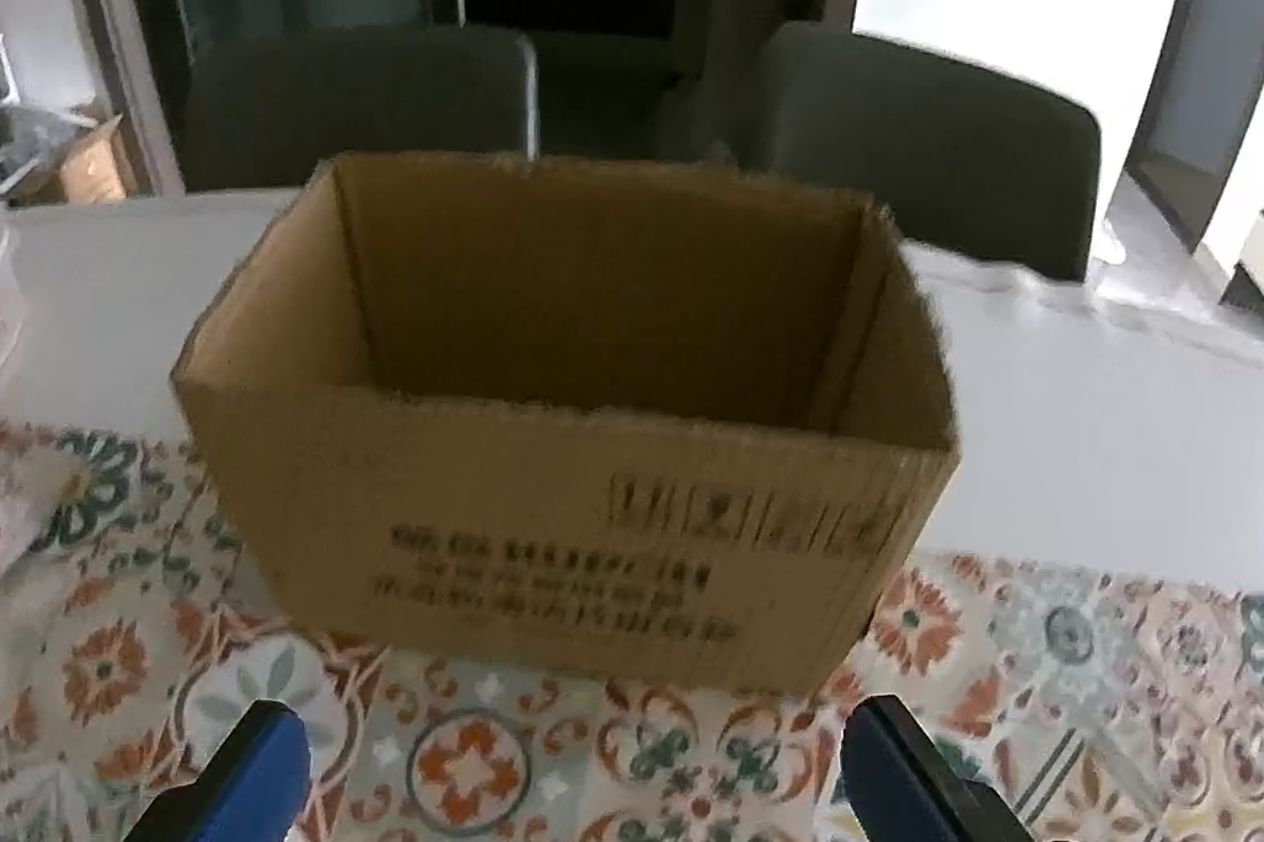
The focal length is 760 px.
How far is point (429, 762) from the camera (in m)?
0.290
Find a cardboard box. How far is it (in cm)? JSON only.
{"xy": [598, 418], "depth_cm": 19.4}
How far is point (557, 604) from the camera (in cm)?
26.8
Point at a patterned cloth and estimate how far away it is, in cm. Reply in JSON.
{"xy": [536, 835], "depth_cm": 27.1}
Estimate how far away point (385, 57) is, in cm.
57.1
